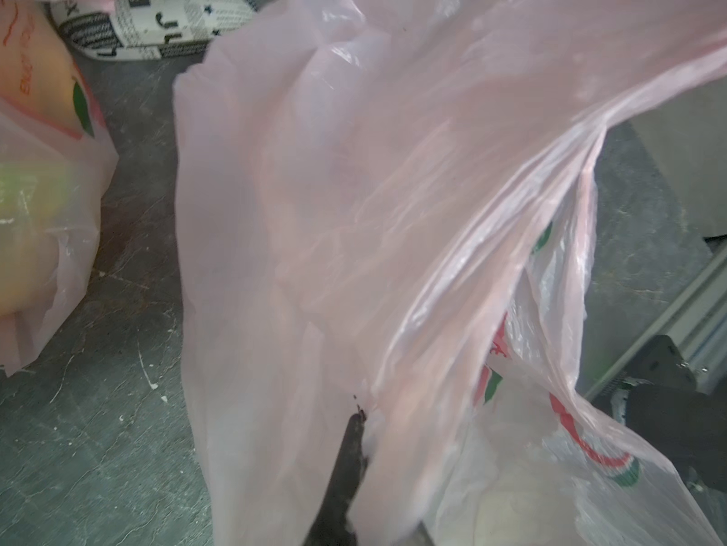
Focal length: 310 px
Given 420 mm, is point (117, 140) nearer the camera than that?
Yes.
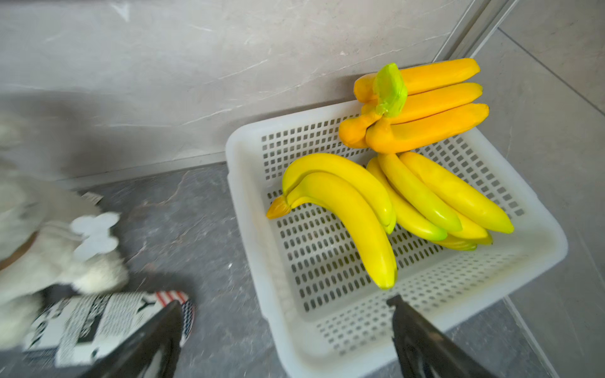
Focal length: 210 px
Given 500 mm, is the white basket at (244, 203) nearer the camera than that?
Yes.
